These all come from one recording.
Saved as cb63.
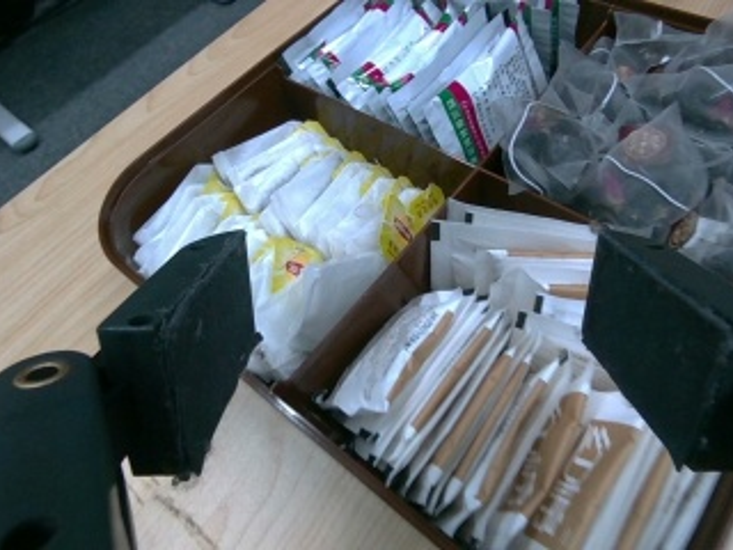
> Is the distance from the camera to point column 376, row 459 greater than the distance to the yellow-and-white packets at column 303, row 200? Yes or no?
no
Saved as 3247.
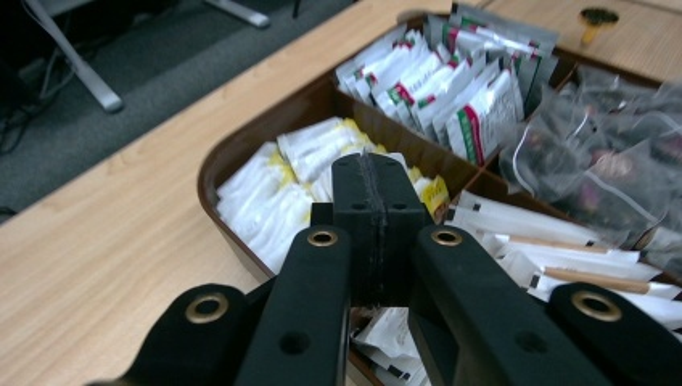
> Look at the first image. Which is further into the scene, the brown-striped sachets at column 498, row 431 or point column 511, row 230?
Between the brown-striped sachets at column 498, row 431 and point column 511, row 230, the more distant from the lens is point column 511, row 230.
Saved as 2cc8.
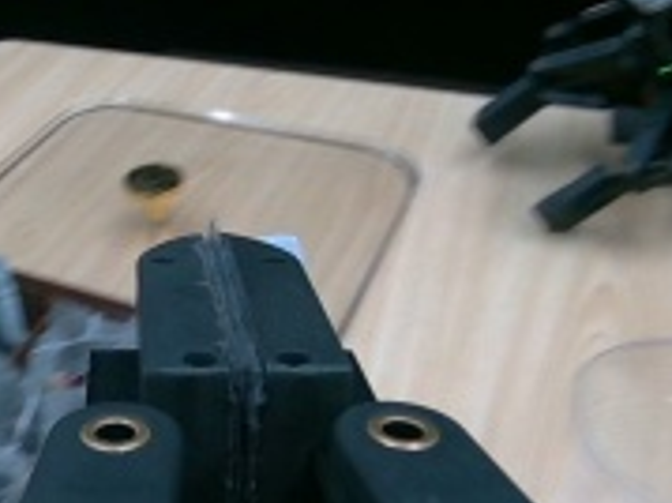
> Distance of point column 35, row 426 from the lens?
The distance between the lens and point column 35, row 426 is 0.267 meters.
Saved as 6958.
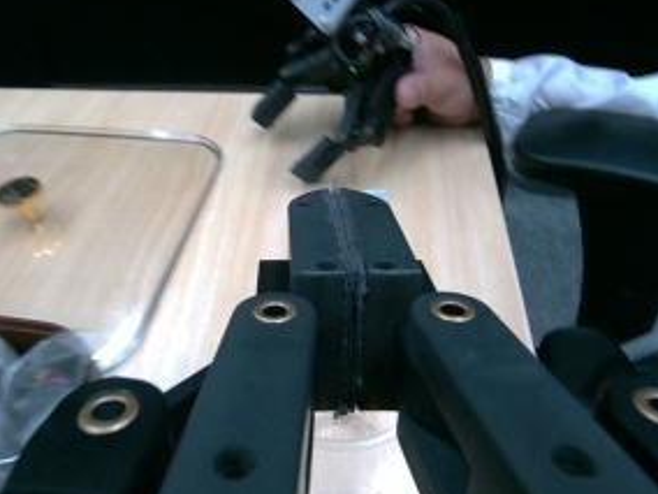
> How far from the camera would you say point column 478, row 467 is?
The range from the camera to point column 478, row 467 is 0.059 meters.
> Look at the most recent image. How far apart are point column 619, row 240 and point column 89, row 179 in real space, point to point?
The 3D distance between point column 619, row 240 and point column 89, row 179 comes to 0.435 meters.
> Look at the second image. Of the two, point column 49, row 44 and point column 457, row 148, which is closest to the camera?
Point column 49, row 44 and point column 457, row 148 differ in depth, and the closer of them is point column 457, row 148.
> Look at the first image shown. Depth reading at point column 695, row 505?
Point column 695, row 505 is at a depth of 0.130 meters.
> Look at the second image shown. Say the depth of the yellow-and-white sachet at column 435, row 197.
Along the camera's viewing axis, the yellow-and-white sachet at column 435, row 197 is 0.216 meters out.
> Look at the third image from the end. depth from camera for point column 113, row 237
The photo places point column 113, row 237 at a depth of 0.252 meters.
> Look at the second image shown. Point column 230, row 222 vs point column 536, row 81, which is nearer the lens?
Of the two, point column 230, row 222 and point column 536, row 81, the one nearest the camera is point column 230, row 222.
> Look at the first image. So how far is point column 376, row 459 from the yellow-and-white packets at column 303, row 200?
The segment joining point column 376, row 459 and the yellow-and-white packets at column 303, row 200 has a length of 0.127 meters.
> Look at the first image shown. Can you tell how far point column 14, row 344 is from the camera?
Point column 14, row 344 lies at roughly 0.264 meters from the camera.
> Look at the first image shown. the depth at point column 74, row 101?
The z-distance from the camera to point column 74, row 101 is 1.569 meters.
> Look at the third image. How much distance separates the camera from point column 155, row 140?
The distance from the camera to point column 155, row 140 comes out to 0.537 meters.
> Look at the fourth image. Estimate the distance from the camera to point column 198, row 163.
The camera depth at point column 198, row 163 is 0.426 meters.
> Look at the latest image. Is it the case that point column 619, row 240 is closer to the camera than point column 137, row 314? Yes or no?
no
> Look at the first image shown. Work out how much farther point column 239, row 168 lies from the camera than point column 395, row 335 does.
With point column 395, row 335 set to zero depth, point column 239, row 168 sits at 0.074 meters.
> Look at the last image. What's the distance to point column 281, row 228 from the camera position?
From where the picture was taken, point column 281, row 228 is about 0.370 meters away.
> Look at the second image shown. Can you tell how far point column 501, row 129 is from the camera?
Relative to the camera, point column 501, row 129 sits at a depth of 0.229 meters.
